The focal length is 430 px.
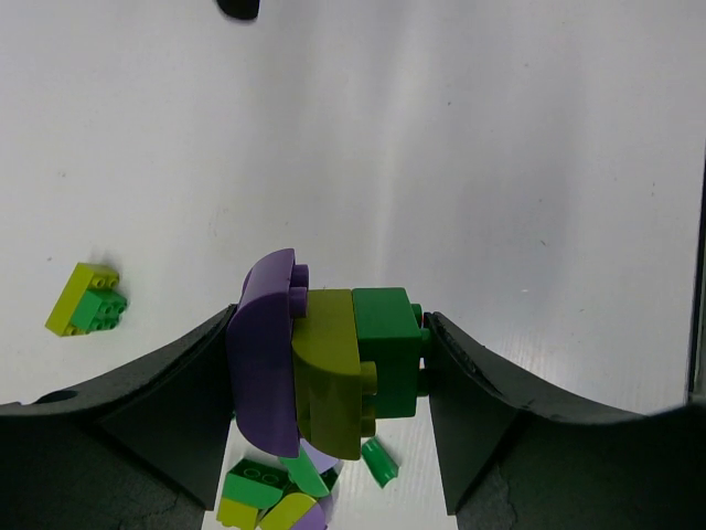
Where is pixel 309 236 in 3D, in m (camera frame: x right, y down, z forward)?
(-0.036, -0.026, 0.366)

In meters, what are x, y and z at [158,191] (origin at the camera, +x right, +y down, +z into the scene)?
(-0.176, -0.069, 0.392)

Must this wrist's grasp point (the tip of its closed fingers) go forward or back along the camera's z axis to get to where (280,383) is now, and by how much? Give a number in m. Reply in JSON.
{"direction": "back", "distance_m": 0.024}

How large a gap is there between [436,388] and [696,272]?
30.3 centimetres

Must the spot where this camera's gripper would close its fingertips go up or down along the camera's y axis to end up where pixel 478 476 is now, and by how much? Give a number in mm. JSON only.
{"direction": "down", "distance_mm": 25}

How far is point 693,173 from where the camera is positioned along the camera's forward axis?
0.323 meters

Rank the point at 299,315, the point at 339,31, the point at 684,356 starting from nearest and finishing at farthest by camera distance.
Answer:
the point at 299,315 < the point at 684,356 < the point at 339,31

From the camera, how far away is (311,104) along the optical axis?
37.4cm

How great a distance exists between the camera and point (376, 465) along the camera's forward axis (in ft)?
1.092

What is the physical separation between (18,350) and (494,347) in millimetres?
433

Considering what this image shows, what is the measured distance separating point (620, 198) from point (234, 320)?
12.82 inches

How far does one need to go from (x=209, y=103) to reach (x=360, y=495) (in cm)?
36.2

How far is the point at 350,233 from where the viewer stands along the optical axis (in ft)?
1.184

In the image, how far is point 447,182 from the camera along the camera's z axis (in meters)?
0.351

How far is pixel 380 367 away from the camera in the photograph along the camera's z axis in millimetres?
127

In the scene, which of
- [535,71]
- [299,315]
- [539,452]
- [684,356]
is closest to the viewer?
[539,452]

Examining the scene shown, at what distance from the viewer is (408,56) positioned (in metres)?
0.363

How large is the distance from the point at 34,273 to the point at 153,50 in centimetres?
24.0

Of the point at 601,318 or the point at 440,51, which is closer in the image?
the point at 601,318

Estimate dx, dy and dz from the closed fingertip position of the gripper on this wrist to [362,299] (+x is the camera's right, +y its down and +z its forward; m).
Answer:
(0.009, -0.007, -0.008)

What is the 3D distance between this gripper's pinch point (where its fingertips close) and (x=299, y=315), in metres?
0.027

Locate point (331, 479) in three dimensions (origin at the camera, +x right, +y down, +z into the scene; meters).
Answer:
(-0.016, 0.166, 0.337)

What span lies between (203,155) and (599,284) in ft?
1.140

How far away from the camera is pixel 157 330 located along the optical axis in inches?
15.08

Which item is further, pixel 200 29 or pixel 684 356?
pixel 200 29

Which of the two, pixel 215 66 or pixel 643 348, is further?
pixel 215 66

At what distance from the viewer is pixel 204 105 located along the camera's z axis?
390 millimetres
